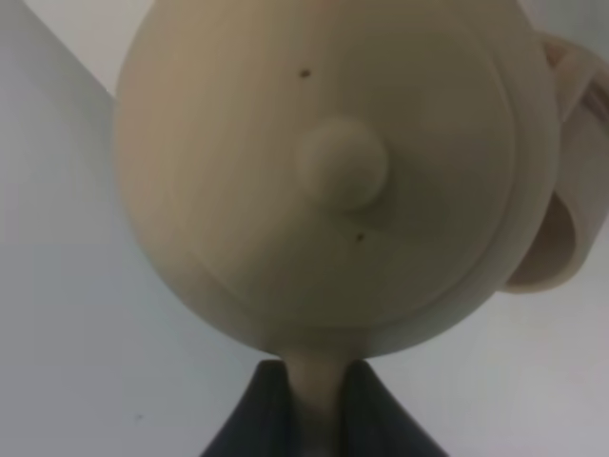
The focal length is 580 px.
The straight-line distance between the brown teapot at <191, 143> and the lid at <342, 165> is 24 mm.
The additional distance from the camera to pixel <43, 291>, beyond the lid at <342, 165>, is 230 mm.
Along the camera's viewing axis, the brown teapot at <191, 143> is 91 mm out.
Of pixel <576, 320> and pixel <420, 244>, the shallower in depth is pixel <420, 244>.
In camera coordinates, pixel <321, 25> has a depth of 84 mm.
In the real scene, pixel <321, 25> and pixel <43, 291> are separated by 282 mm, point to point.
